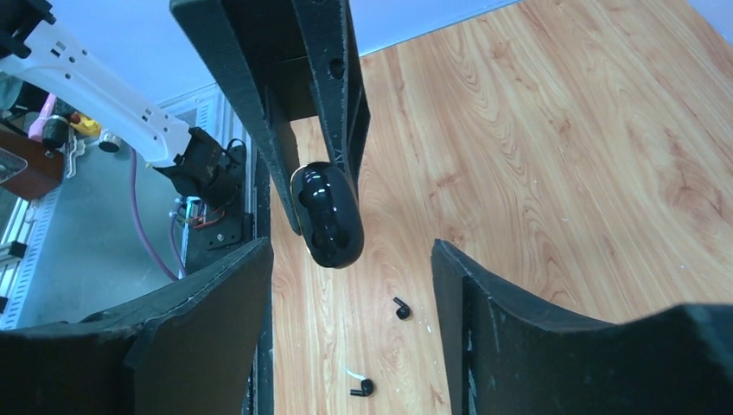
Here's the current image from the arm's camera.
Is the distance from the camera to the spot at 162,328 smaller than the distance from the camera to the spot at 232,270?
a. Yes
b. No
a
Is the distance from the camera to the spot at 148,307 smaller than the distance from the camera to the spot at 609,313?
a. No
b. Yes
b
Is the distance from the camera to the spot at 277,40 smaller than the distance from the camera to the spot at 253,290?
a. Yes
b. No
b
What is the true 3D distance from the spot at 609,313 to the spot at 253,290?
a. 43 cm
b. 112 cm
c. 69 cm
a
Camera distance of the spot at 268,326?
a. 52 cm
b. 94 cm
a
